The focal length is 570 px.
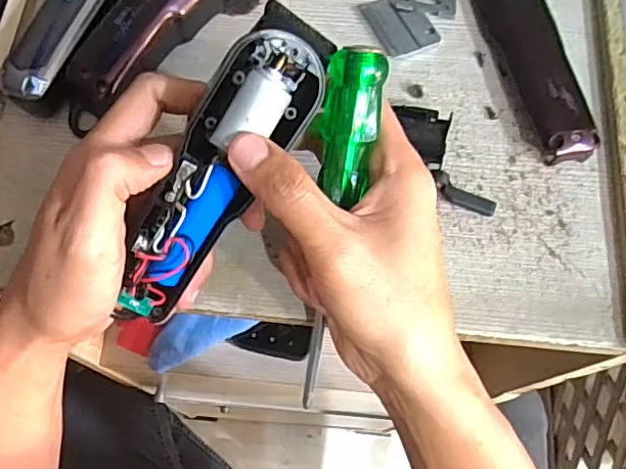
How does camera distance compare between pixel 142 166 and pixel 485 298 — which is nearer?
pixel 142 166

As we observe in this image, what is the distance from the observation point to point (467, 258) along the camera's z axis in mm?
330

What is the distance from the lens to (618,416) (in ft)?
2.893

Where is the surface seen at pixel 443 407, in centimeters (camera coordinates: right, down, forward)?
(5.9, 7.8, 26.0)

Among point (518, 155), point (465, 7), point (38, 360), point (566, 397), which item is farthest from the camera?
point (566, 397)

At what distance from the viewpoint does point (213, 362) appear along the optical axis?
57.1 centimetres

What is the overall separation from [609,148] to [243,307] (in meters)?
0.236

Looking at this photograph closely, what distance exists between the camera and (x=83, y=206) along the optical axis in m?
0.232

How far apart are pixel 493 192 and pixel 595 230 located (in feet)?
0.197

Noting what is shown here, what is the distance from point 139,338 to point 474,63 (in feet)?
1.347

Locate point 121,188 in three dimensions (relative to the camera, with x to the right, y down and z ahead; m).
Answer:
(-0.080, -0.019, 0.236)

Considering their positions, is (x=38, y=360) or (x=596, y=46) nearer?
(x=38, y=360)

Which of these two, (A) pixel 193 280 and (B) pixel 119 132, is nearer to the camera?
(B) pixel 119 132

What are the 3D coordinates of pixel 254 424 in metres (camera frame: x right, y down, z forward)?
(-0.121, 0.389, 1.149)

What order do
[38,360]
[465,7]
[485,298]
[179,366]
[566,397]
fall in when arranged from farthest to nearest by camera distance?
[566,397]
[179,366]
[465,7]
[485,298]
[38,360]

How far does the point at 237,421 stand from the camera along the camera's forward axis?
114.8 cm

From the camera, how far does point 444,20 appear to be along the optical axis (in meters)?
0.387

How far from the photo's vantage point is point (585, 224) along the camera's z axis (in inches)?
13.36

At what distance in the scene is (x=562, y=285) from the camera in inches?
12.86

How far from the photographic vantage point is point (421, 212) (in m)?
0.260

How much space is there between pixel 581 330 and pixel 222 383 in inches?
24.64

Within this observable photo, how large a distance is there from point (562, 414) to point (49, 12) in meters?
1.046

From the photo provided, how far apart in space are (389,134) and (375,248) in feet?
0.187
